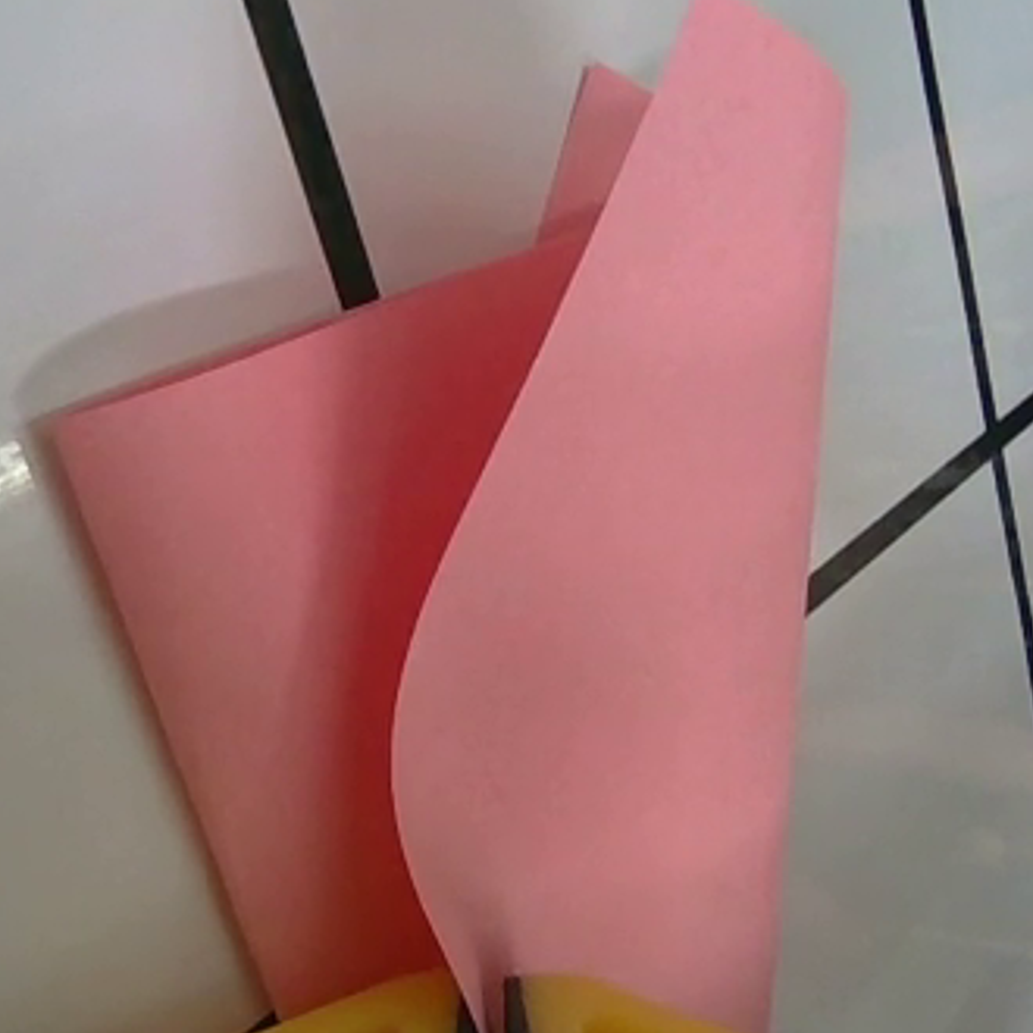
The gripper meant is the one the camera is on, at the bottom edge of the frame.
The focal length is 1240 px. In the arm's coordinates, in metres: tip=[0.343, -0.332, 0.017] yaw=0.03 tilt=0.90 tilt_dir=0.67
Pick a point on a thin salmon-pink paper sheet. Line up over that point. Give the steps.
Thin salmon-pink paper sheet: pixel (452, 555)
Where the gripper would land: (427, 1005)
Gap right in the picture ≈ 0.000 m
Gap up in the picture ≈ 0.036 m
Picture right, in the arm's axes = (cos(yaw), sin(yaw)) = (cos(0.03), sin(0.03)) = (1.000, 0.030)
Picture up, in the arm's axes = (-sin(yaw), cos(yaw)) = (-0.030, 1.000)
Move = gap right × picture right + gap up × picture up = 0.000 × (1.000, 0.030) + 0.036 × (-0.030, 1.000) = (-0.001, 0.036) m
Target = tip + move = (0.343, -0.332) + (-0.001, 0.036) = (0.342, -0.296) m
Length of the move = √((-0.001)² + 0.036²) = 0.036 m
Lined up before moving (within 0.02 m)? 0.036 ≥ 0.02, so no
